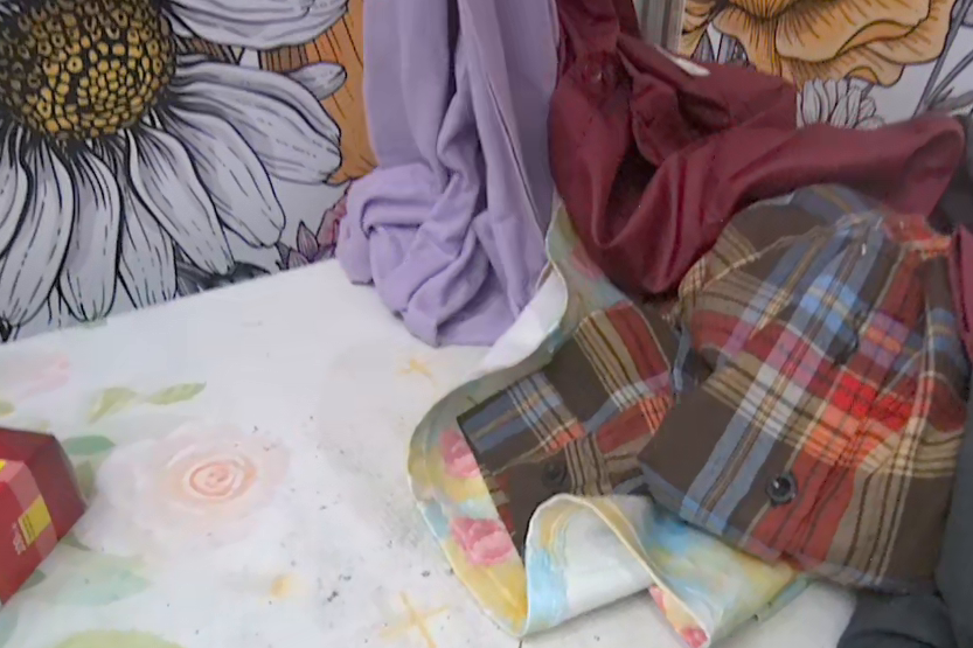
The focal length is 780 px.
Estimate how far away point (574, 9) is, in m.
0.483
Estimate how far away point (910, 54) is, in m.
0.560
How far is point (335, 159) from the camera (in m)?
0.600
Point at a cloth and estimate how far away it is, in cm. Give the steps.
Pixel: (440, 236)
Opposite edges: (366, 10), (553, 25)
Apparent size = sqrt((553 - 366)**2 + (25 - 10)**2) = 188 px
Physical size ~ 11.0 cm
Depth = focal length * physical size / apparent size = 780 * 11.0 / 188 = 45.6 cm
